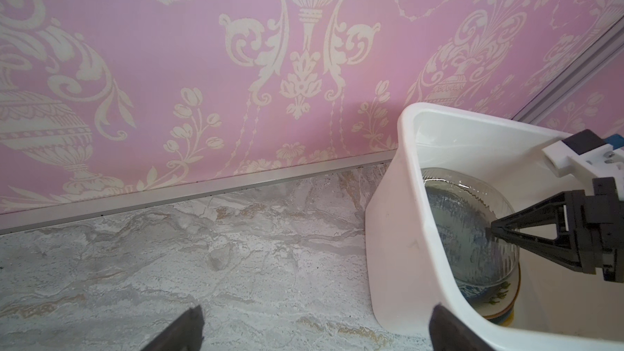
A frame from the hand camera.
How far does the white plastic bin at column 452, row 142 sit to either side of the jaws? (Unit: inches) 7.0 inches to the right.
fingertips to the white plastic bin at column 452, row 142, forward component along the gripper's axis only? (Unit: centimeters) Close to 23.3 centimeters.
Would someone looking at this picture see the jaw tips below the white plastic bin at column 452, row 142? Yes.
